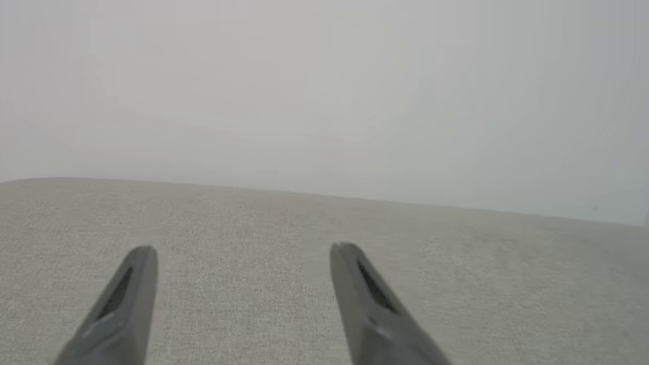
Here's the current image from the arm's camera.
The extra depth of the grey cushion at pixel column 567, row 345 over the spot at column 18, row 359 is 9.7 centimeters.
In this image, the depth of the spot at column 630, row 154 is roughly 78.6 centimeters.
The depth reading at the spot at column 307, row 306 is 31.9 centimeters.
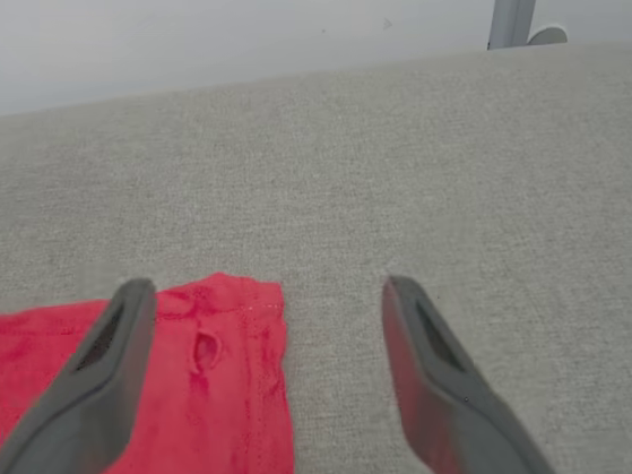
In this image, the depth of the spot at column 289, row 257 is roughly 26.5 centimeters.
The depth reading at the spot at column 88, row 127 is 36.3 centimeters.
